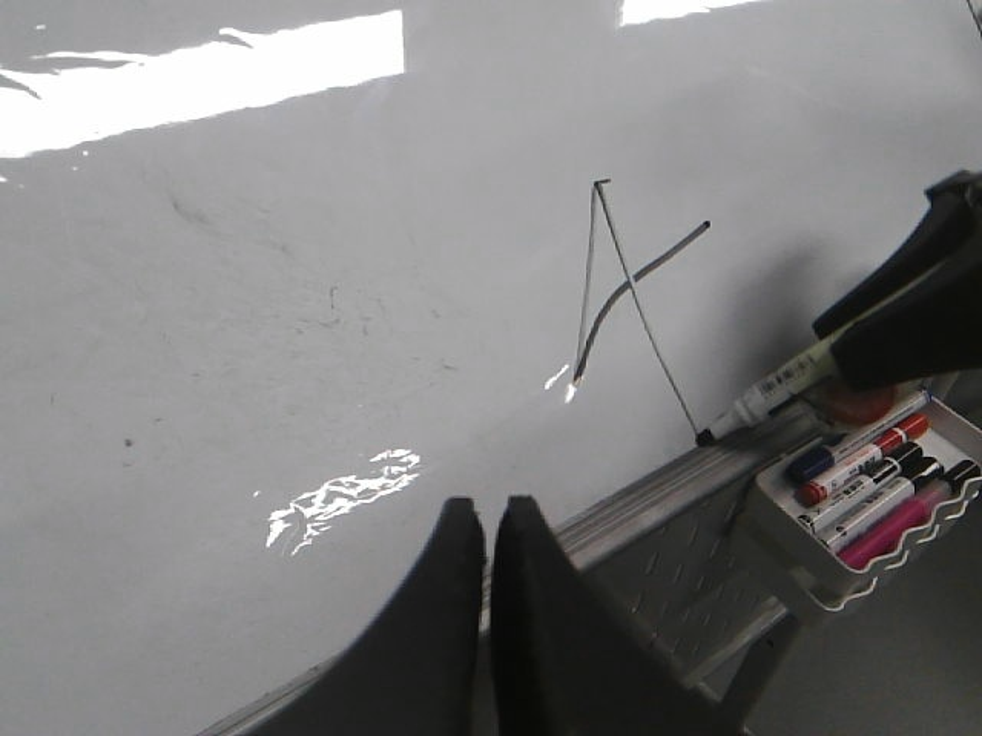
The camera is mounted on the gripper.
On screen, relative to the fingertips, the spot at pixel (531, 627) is lower.
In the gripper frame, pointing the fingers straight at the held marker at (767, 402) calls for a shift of 121 millimeters right and 68 millimeters down.
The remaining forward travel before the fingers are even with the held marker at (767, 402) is 196 millimeters.
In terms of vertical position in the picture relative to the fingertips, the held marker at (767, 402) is further up.
